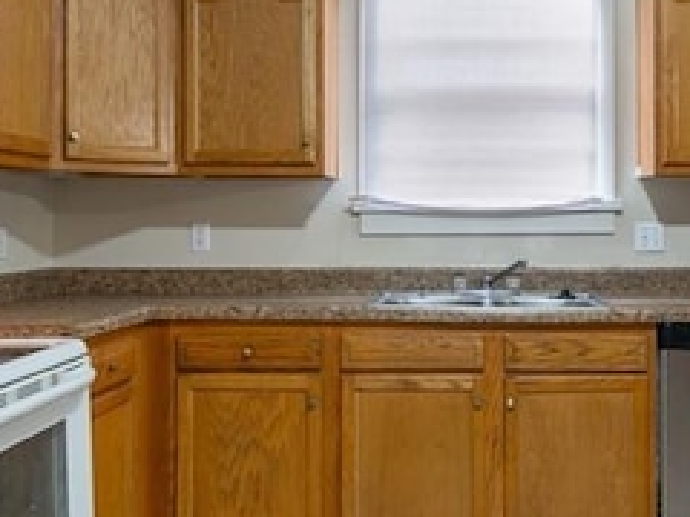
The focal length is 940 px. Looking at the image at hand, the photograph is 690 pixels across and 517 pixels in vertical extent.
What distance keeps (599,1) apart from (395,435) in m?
1.83

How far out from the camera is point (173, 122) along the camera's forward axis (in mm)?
3353

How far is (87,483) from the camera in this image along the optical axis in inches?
98.1

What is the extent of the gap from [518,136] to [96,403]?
72.6 inches

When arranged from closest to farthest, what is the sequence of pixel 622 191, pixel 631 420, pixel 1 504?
pixel 1 504 → pixel 631 420 → pixel 622 191

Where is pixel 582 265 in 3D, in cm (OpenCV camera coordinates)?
(92, 2, 357)

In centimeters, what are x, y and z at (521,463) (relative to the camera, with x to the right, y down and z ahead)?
(58, 66, 303)

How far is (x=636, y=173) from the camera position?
353 centimetres

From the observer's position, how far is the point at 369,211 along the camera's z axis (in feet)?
11.9

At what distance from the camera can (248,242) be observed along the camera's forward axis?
370cm

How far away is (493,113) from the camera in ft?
11.8

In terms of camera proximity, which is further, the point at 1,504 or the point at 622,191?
the point at 622,191

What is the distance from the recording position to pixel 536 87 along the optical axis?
3.57m

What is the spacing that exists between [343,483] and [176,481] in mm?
540

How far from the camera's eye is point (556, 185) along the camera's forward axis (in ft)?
11.7

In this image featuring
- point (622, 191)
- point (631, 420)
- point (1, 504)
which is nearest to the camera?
point (1, 504)

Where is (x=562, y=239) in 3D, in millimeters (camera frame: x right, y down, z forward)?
(847, -76, 3570)

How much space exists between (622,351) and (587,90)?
112cm

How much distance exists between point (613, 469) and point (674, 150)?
1132mm

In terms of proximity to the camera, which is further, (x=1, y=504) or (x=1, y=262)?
(x=1, y=262)

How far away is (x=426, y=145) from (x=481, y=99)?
28 cm

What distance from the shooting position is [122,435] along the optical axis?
2.89 meters
